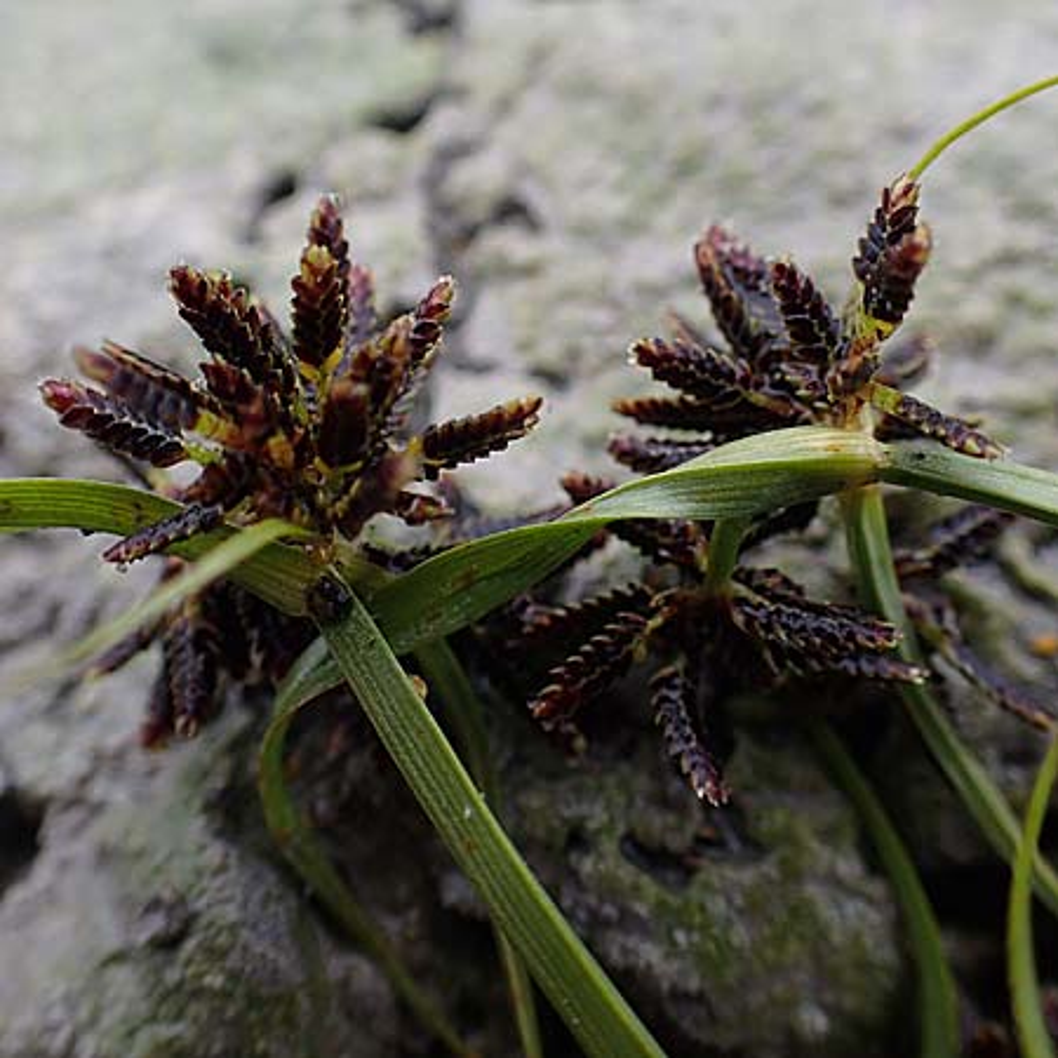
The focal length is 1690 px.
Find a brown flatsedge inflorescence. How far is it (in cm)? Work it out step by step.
Pixel: (737, 403)
Endpoints: (671, 755), (901, 177)
Size in pixels = √((901 − 671)² + (755 − 177)²) = 622 px
Physical size ≈ 2.8 cm
Depth = focal length × physical size ÷ size in pixels = 1690 × 2.8 ÷ 622 = 7.6 cm
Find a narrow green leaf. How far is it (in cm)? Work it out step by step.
Pixel: (645, 497)
Endpoints: (372, 610), (866, 436)
Size in pixels = √((866 − 372)² + (610 − 436)²) = 524 px
Physical size ≈ 2.2 cm
Depth = focal length × physical size ÷ size in pixels = 1690 × 2.2 ÷ 524 = 7.1 cm
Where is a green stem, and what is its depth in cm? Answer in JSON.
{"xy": [725, 553], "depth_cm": 7.3}
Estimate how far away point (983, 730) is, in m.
0.081
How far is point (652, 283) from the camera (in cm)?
9.8
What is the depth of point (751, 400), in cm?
7.6
